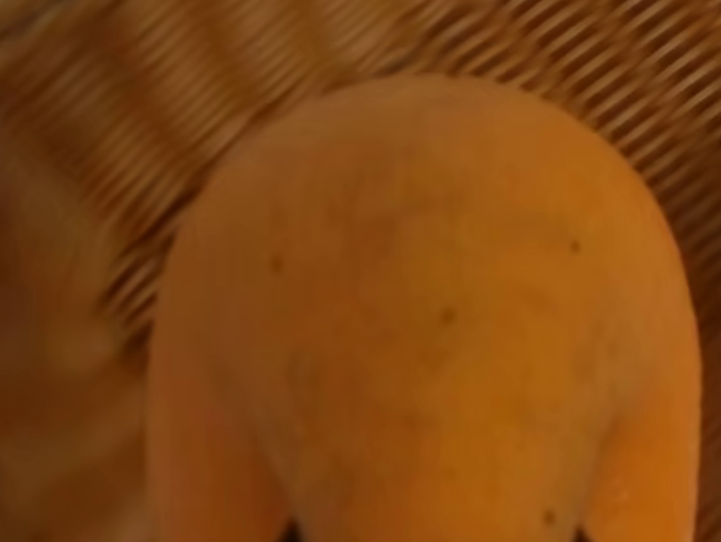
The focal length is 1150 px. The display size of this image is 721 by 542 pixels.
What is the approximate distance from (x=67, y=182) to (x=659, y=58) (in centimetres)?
16.4

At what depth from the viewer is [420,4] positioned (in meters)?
0.31

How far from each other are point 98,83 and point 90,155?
21mm

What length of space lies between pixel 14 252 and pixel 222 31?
0.07 metres

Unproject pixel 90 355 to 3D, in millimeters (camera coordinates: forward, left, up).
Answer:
(278, 64, -20)

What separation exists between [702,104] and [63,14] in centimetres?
17.7

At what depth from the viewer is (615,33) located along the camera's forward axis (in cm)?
32.1

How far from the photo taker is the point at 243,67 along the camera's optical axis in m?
0.28

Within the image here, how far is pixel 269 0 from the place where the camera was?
0.877 feet

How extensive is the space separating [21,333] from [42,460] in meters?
0.03

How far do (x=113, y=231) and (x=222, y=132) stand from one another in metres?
0.04

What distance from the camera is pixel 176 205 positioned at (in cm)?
29.5

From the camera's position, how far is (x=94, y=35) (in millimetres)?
243

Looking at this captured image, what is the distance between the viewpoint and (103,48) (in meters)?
0.25

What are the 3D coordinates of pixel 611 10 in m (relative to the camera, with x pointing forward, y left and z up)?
(0.323, -0.070, 0.073)

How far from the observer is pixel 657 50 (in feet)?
1.06

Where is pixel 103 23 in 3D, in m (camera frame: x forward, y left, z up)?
(0.242, 0.053, 0.051)

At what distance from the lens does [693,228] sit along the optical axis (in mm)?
315
